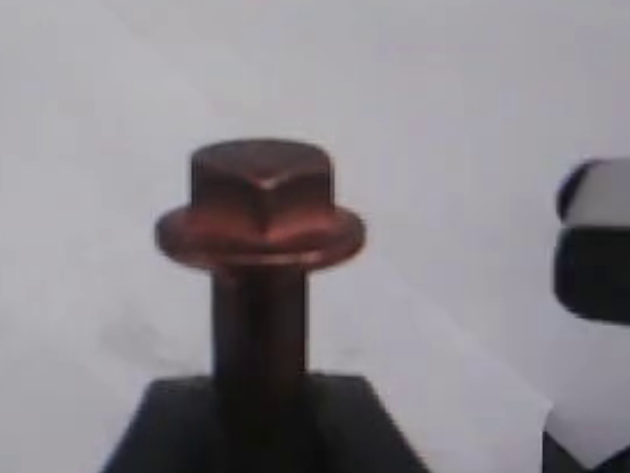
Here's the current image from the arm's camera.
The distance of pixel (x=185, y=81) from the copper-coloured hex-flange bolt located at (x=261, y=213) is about 54.3 centimeters.
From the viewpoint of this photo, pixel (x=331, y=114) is 61.9 centimeters away.
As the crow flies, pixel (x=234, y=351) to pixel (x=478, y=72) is 49.9 centimeters.
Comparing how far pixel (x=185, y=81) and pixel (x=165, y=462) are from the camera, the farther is pixel (x=185, y=81).
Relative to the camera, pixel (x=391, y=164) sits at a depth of 62.3 centimeters.
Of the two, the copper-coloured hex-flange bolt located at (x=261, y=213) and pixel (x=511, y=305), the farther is pixel (x=511, y=305).
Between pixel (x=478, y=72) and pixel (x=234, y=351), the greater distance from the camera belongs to pixel (x=478, y=72).
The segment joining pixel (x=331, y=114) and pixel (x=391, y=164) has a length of 4.3 centimeters.
